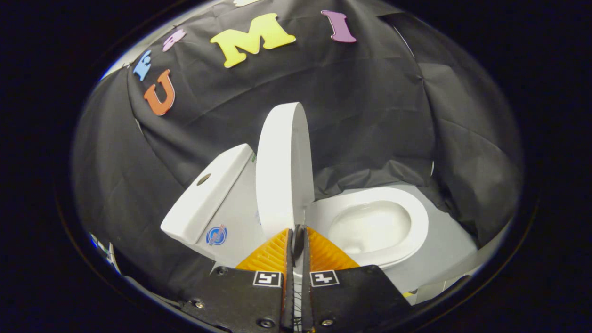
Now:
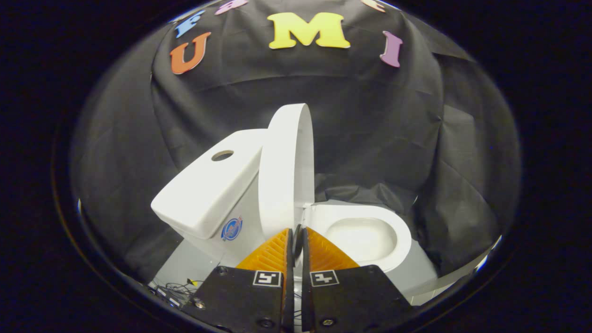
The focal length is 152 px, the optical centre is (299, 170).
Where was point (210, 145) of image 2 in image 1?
hidden
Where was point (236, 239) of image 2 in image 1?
[224, 244]
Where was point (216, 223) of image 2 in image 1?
[199, 230]
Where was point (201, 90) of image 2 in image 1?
[187, 124]
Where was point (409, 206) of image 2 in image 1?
[428, 176]
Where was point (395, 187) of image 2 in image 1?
[408, 161]
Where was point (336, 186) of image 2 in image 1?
[346, 176]
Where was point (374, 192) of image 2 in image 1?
[387, 171]
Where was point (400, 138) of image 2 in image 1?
[391, 109]
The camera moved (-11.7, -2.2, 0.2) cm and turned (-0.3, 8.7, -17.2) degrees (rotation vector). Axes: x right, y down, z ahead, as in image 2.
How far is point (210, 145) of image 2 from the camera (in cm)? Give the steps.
In image 1: hidden, so can't triangulate
Depth ≈ 89.3 cm
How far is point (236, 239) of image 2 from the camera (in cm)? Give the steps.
In image 1: (224, 244)
Lens distortion: too large to triangulate
Depth ≈ 21.5 cm
